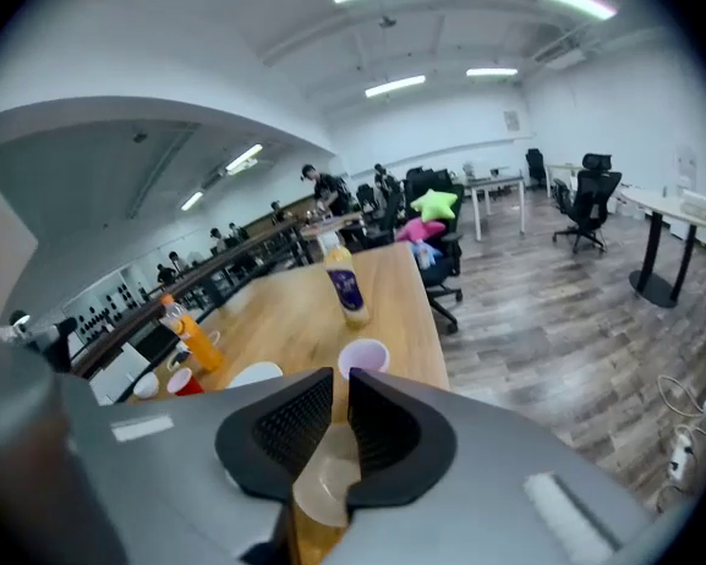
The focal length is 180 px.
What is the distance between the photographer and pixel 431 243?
4.607 ft

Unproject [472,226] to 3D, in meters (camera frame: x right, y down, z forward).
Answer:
(2.117, -0.974, 2.921)

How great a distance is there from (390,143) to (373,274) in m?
5.59

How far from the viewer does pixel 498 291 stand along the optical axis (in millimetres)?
1447

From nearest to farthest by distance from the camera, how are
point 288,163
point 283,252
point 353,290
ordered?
point 353,290
point 283,252
point 288,163

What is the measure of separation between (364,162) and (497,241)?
4.37m

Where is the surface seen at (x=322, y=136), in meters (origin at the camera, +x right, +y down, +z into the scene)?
(-0.675, -3.485, 3.706)

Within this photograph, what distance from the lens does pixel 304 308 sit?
61.4cm

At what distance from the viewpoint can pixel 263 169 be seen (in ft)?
17.30

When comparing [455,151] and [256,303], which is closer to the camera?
[256,303]

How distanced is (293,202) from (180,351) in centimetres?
626.2

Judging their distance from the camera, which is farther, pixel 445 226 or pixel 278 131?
pixel 278 131

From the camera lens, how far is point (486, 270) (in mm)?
1760

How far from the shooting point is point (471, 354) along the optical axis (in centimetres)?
105.4

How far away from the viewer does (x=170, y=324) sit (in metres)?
0.35

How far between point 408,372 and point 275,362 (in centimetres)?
30.9

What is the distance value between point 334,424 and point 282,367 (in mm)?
203

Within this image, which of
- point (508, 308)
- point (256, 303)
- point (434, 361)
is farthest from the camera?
point (508, 308)

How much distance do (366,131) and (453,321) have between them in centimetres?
556.0

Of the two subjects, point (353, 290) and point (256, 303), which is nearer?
point (353, 290)

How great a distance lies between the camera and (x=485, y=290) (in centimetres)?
152.0

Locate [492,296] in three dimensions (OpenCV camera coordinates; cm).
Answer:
(122.0, 12.0, 142.7)

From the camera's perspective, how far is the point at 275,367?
382mm
